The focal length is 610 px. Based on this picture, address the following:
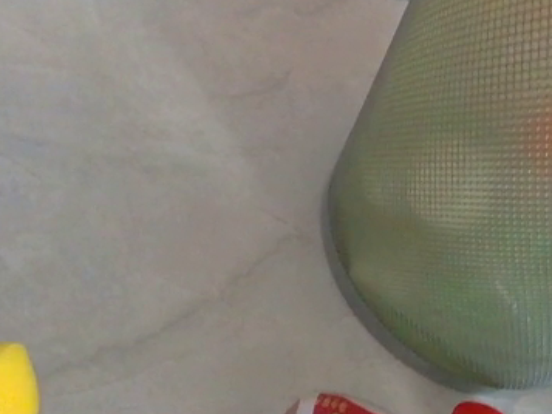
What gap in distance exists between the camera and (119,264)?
0.36 m

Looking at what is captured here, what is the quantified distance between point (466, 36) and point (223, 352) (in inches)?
8.42

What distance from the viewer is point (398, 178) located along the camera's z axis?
0.30 m

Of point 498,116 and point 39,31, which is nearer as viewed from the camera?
point 498,116

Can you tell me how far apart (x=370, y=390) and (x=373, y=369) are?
1.2 cm

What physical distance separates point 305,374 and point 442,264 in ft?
0.36

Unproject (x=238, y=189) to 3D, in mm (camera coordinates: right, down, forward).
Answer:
(-24, -12, 406)

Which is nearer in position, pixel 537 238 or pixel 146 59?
pixel 537 238

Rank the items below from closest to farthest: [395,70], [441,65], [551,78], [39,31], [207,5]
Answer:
[551,78] < [441,65] < [395,70] < [39,31] < [207,5]

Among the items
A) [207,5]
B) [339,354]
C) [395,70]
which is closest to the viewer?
[395,70]

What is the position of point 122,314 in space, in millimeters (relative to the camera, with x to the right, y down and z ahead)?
(-82, 57, 343)

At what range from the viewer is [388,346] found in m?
0.37

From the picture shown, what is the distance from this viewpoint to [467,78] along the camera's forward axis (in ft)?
0.77

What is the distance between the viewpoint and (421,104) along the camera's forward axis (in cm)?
26.9

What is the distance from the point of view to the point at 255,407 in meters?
0.34

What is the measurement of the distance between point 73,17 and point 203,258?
0.21 meters

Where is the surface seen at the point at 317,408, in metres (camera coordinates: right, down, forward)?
(0.019, 0.089, 0.279)

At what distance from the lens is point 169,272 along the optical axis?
0.36m

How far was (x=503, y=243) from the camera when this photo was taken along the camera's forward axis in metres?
0.26

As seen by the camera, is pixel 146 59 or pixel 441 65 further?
pixel 146 59

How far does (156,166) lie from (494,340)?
9.00 inches

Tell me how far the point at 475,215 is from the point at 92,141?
24.9cm

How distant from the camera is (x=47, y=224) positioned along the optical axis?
0.36 meters
